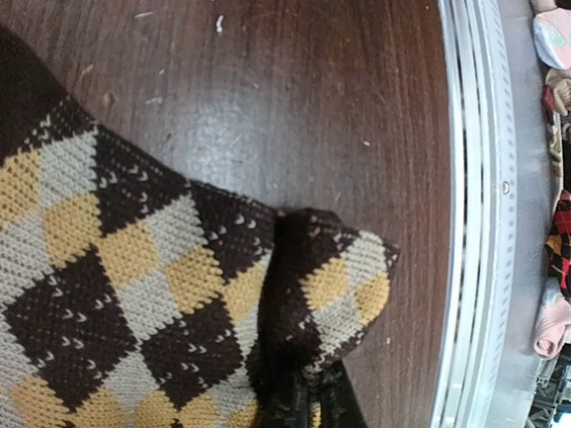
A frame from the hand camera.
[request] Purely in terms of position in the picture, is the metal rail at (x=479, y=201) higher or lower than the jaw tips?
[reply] The metal rail at (x=479, y=201) is higher in the picture.
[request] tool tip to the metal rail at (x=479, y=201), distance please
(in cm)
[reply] 16.1 cm away.
